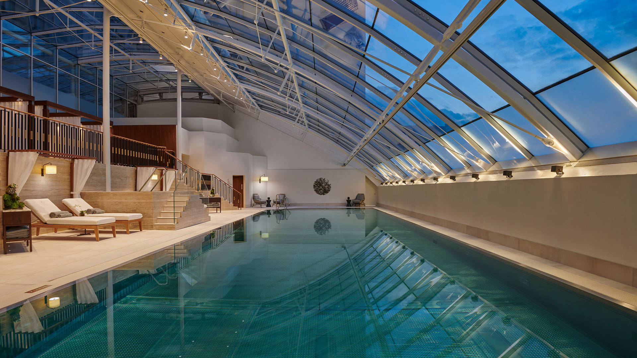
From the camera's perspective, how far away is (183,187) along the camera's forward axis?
513 inches

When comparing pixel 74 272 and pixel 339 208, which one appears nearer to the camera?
pixel 74 272

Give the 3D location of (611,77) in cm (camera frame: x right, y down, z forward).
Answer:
(337, -117, 391)

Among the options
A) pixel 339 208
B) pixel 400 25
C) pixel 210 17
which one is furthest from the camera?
pixel 339 208

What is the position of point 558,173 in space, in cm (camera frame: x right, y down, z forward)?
(385, -9, 547)

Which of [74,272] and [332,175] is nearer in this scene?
[74,272]

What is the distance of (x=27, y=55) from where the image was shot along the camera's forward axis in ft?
42.7

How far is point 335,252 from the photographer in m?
6.29

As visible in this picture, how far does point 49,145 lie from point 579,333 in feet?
37.6

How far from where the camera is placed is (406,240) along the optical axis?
7746 millimetres

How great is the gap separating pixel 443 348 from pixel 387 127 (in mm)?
8433

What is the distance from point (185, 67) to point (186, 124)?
6640 mm

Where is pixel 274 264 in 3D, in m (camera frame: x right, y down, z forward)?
(-0.68, 1.33, 5.29)

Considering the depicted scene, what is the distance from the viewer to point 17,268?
4832 millimetres

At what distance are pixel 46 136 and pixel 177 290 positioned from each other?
8.00 m

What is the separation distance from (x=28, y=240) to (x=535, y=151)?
9839 mm

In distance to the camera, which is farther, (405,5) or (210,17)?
(210,17)

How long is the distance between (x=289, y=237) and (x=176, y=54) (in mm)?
7945

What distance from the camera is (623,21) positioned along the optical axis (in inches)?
138

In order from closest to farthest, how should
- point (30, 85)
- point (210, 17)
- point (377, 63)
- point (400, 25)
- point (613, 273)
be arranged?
point (613, 273) < point (400, 25) < point (377, 63) < point (210, 17) < point (30, 85)

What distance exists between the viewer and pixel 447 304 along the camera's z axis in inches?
138

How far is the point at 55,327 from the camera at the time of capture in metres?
2.88

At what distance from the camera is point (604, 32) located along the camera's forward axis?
144 inches
